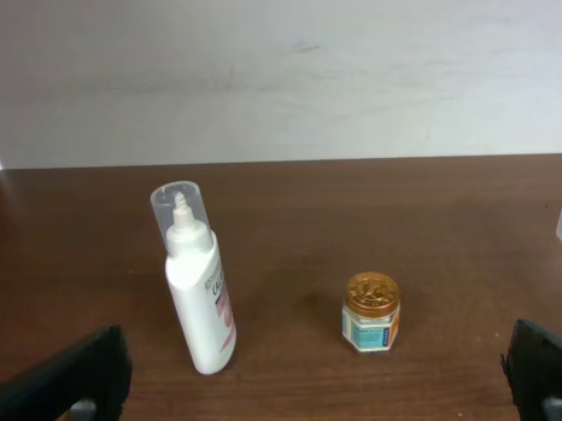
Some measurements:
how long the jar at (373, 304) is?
6.0 cm
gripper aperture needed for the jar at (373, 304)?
4.1 cm
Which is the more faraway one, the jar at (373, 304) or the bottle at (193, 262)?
The jar
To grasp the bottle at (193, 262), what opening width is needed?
3.3 cm
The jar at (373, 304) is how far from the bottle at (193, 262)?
12.7 cm
